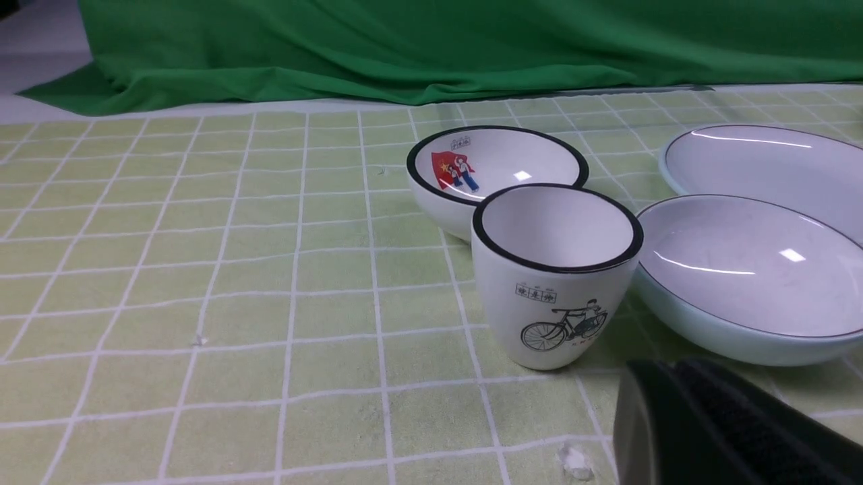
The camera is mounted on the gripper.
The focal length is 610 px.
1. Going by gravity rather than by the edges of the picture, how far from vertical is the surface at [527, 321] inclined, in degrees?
12 deg
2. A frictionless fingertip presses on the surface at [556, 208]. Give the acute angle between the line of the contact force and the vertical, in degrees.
73 deg
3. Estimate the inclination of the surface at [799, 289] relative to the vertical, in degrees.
37 deg
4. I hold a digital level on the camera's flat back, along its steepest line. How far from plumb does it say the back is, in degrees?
35 deg
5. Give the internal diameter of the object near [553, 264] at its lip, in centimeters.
7.0 cm
